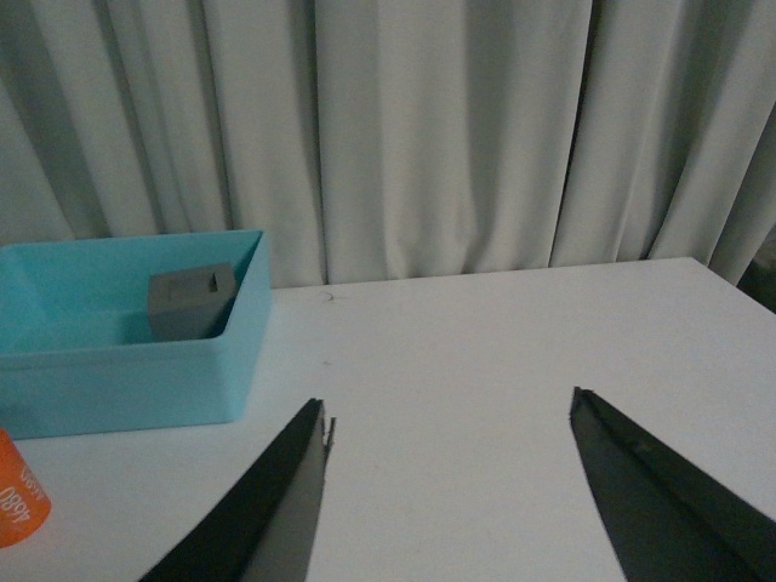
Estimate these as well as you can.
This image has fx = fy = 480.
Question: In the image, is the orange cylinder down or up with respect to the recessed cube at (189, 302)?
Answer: Down

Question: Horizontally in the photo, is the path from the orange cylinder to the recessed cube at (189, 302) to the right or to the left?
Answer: Right

